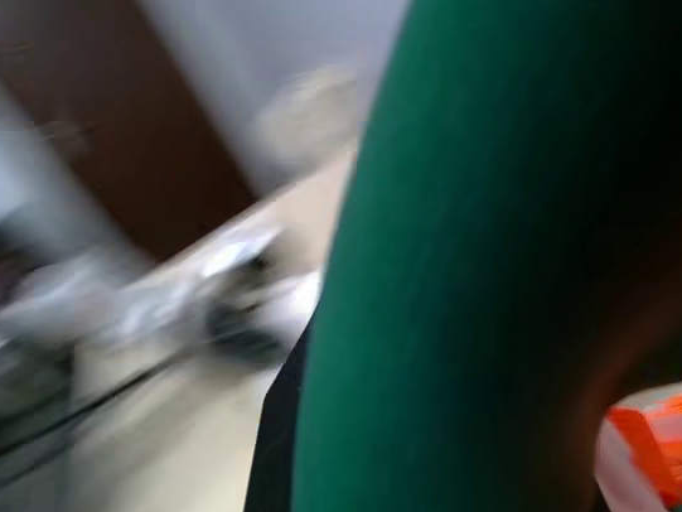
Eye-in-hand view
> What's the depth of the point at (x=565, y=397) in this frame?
6.4 centimeters.
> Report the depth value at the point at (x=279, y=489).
6.0 centimeters.
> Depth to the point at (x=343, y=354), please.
6.0 centimeters.
